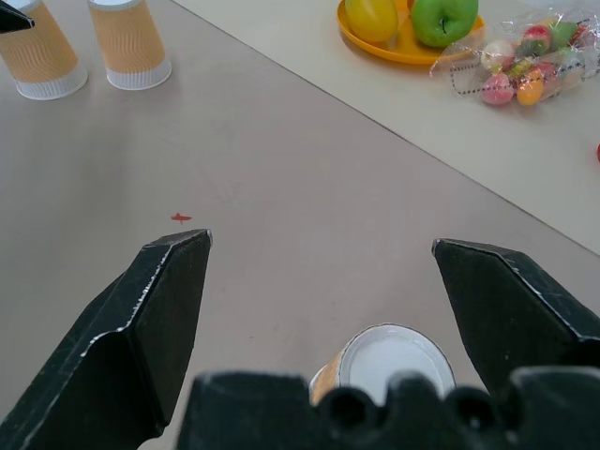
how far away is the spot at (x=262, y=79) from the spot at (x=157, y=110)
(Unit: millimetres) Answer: 125
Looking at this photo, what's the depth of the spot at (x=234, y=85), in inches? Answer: 16.6
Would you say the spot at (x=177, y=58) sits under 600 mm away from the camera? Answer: yes
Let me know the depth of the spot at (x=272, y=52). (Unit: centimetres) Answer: 46.6
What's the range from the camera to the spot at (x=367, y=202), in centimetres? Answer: 32.6
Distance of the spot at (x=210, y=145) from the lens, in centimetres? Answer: 36.0
